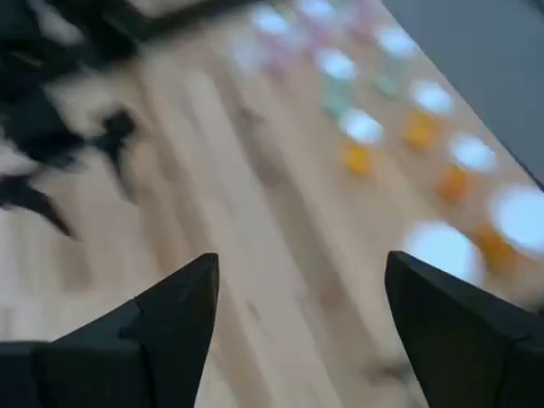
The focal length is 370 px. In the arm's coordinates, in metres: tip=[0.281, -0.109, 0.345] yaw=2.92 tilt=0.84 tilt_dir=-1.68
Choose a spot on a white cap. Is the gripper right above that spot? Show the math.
White cap: at (533, 222)
Going straight down, the gripper lands at: (318, 362)
Offset right in the picture: about 0.151 m
Offset up in the picture: about 0.070 m
Picture right, in the arm's axes = (cos(yaw), sin(yaw)) = (cos(2.92), sin(2.92)) = (-0.976, 0.220)
Picture up, in the arm's axes = (-sin(yaw), cos(yaw)) = (-0.220, -0.976)
Move = offset right * picture right + offset up * picture up = 0.151 * (-0.976, 0.220) + 0.070 * (-0.220, -0.976) = (-0.163, -0.035) m
Goal = tip + move = (0.281, -0.109) + (-0.163, -0.035) = (0.118, -0.144) m
Distance to move = sqrt((-0.163)^2 + (-0.035)^2) = 0.167 m
Lined up (within 0.02 m)? 0.167 >= 0.02, so no
